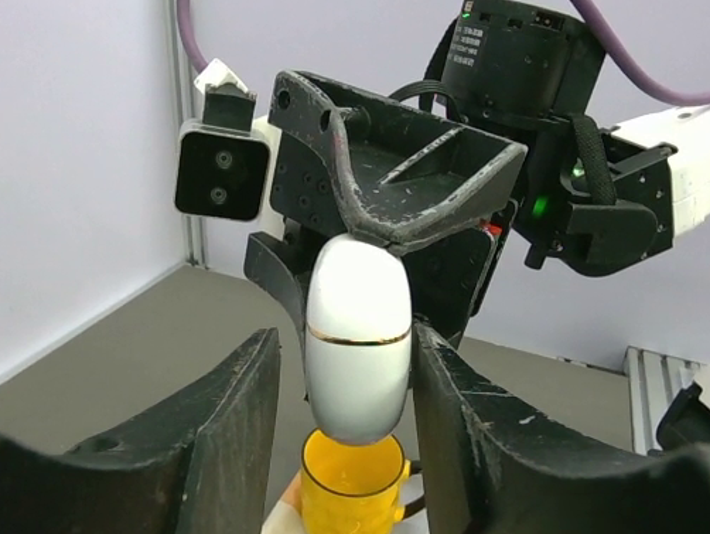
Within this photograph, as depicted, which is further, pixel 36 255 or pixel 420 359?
pixel 36 255

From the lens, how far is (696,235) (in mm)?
706

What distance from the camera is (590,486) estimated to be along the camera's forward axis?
40 mm

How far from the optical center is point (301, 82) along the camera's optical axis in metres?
0.214

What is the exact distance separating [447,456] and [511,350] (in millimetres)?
740

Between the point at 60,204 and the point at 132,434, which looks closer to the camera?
the point at 132,434

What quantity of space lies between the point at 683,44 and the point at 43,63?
74.6 centimetres

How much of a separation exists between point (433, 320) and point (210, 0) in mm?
774

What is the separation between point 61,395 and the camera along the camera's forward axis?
0.640 meters

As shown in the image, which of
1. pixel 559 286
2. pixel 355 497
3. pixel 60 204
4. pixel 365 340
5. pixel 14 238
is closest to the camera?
pixel 365 340

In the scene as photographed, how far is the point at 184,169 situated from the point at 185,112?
696 mm

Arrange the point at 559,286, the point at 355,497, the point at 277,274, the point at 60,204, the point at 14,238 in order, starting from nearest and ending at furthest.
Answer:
1. the point at 277,274
2. the point at 355,497
3. the point at 14,238
4. the point at 60,204
5. the point at 559,286

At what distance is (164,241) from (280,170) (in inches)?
29.74

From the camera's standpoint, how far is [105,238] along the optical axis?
2.660 feet

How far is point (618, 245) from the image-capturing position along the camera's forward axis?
0.292m

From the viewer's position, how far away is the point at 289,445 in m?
0.595

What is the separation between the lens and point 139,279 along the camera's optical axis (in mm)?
899

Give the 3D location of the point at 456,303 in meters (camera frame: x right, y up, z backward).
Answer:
(0.036, -0.013, -0.199)

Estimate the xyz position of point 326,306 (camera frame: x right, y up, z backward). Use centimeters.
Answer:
(-0.6, -0.9, -12.1)

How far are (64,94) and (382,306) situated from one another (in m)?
0.720

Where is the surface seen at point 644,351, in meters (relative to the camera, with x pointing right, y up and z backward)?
(0.408, -0.120, -0.786)

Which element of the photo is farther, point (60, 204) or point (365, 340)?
point (60, 204)

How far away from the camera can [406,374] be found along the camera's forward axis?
11.8 centimetres
